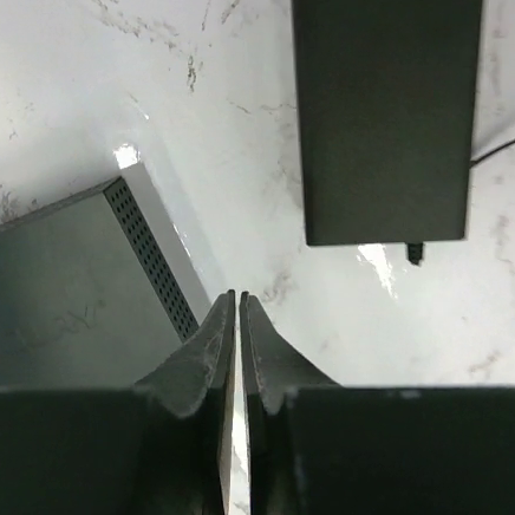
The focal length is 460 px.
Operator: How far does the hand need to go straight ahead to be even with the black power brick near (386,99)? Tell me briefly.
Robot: Approximately 5.1 cm.
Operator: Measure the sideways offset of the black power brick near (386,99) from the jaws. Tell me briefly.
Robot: Roughly 4.9 cm to the right for the black power brick near (386,99).
